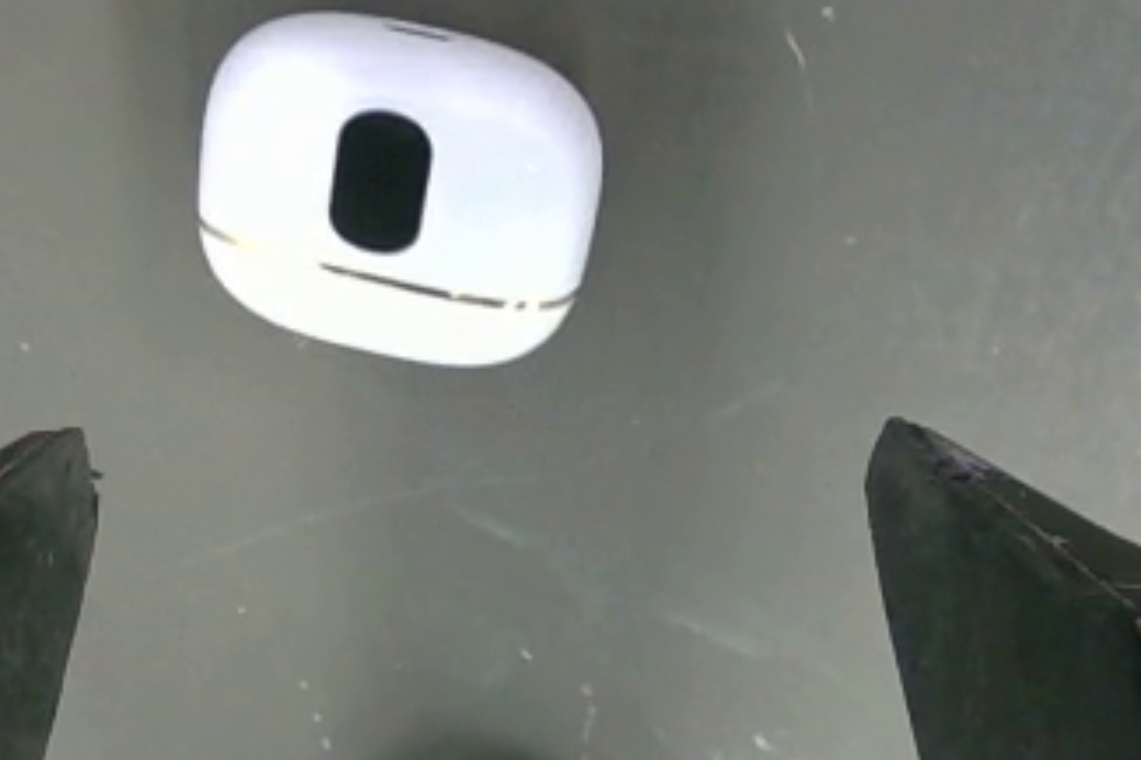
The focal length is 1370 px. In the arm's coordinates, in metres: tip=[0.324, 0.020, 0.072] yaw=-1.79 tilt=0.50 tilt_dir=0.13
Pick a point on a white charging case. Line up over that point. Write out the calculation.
White charging case: at (397, 173)
Going straight down, the gripper lands at: (526, 332)
Offset right in the picture ≈ -0.016 m
Offset up in the picture ≈ 0.022 m
Picture right, in the arm's axes = (cos(yaw), sin(yaw)) = (cos(-1.79), sin(-1.79)) = (-0.217, -0.976)
Picture up, in the arm's axes = (-sin(yaw), cos(yaw)) = (0.976, -0.217)
Move = offset right × picture right + offset up × picture up = -0.016 × (-0.217, -0.976) + 0.022 × (0.976, -0.217) = (0.025, 0.011) m
Target = tip + move = (0.324, 0.020) + (0.025, 0.011) = (0.349, 0.031) m
Distance to move = √(0.025² + 0.011²) = 0.027 m
Lined up to begin with (within 0.02 m)? 0.027 ≥ 0.02, so no
